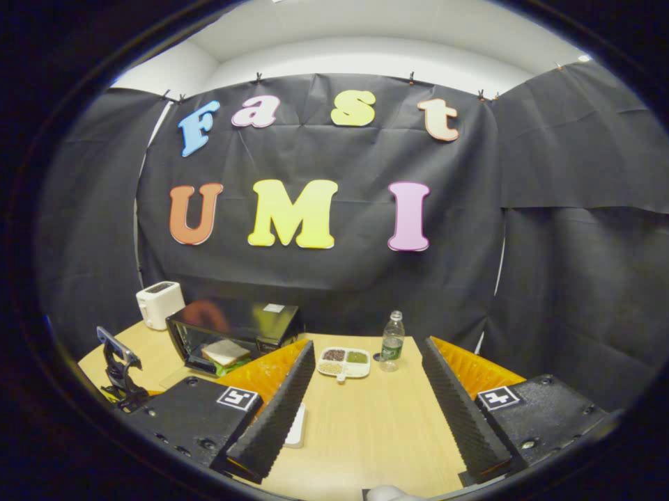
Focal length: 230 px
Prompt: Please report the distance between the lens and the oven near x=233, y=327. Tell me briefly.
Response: About 0.482m.

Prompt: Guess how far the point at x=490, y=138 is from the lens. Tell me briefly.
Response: 0.716m, roughly.

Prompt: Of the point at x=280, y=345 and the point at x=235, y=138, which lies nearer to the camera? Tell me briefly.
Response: It looks like the point at x=280, y=345 is nearer.

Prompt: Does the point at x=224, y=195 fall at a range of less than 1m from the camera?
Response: Yep.

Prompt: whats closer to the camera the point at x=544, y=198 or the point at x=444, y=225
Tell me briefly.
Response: The nearer one is the point at x=544, y=198.

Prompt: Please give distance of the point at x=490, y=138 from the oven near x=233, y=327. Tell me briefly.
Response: Around 1.274m.

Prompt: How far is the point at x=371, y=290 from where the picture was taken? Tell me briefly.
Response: The depth is 0.820m.

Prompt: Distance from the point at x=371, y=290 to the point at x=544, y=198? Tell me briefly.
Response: My estimate is 0.771m.

